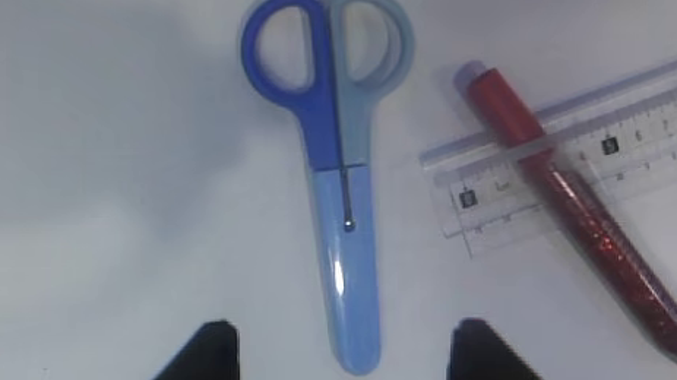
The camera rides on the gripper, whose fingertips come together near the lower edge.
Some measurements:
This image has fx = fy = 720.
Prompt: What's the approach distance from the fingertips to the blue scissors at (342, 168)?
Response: 107 mm

